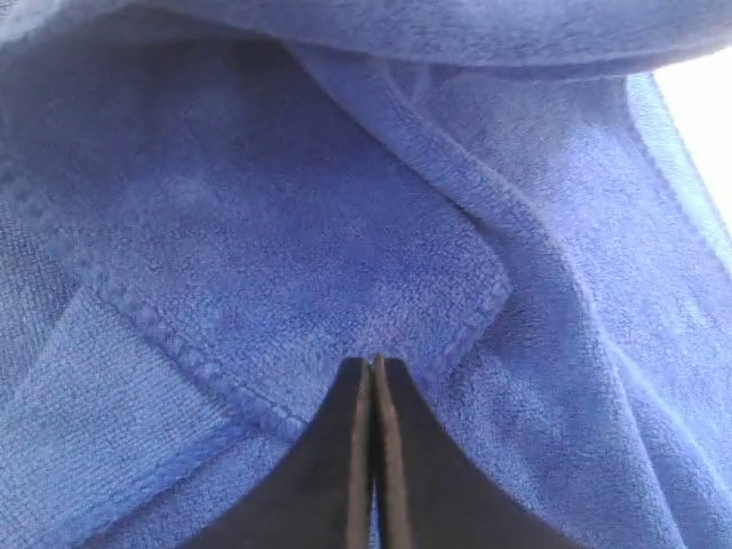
Input: What's the horizontal offset of the cloth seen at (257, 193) from the tool tip in this view in cm? No need to be exact.
Output: left by 3
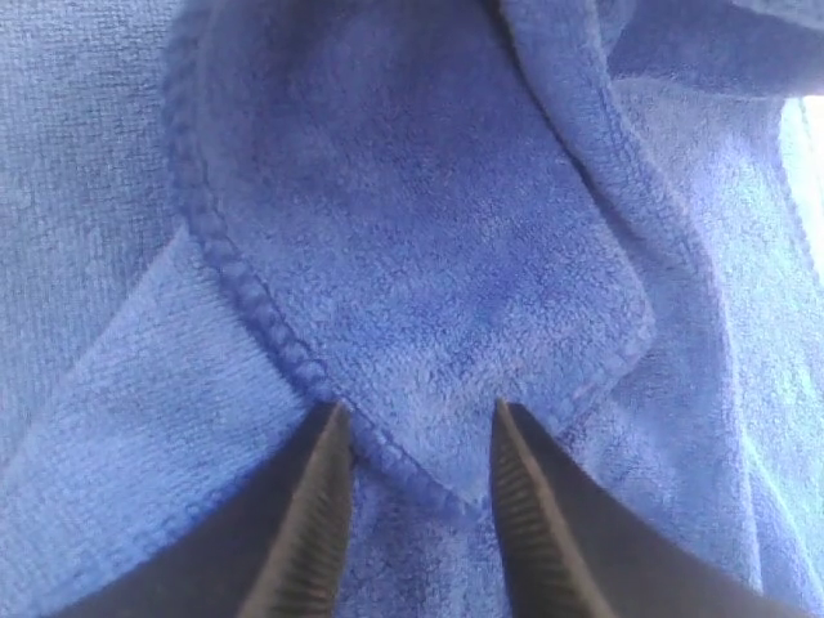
Input: What's the horizontal offset of the blue towel seen at (456, 205) from the tool tip in this view in cm? No need to be exact.
Output: right by 1
